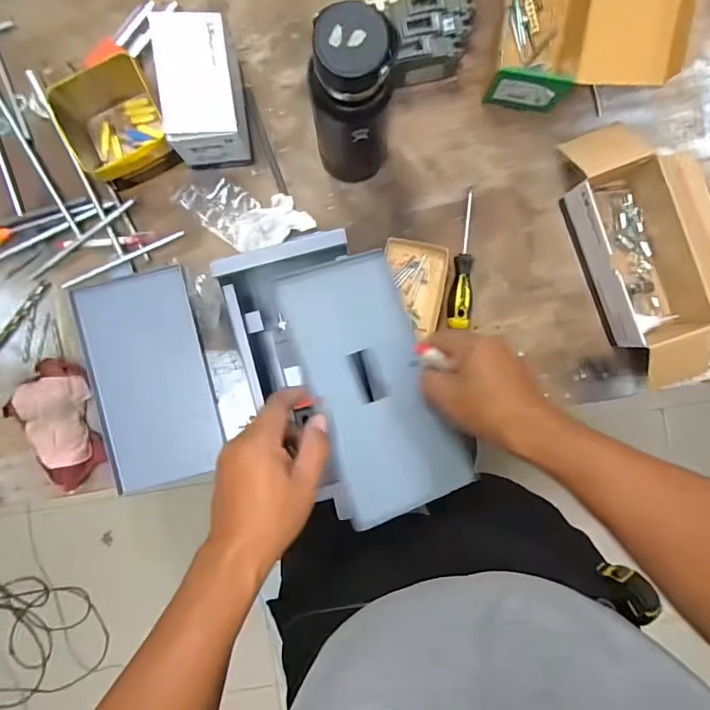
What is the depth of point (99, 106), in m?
0.578
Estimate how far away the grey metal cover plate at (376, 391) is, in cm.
45.7
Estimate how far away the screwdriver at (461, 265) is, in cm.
63.9
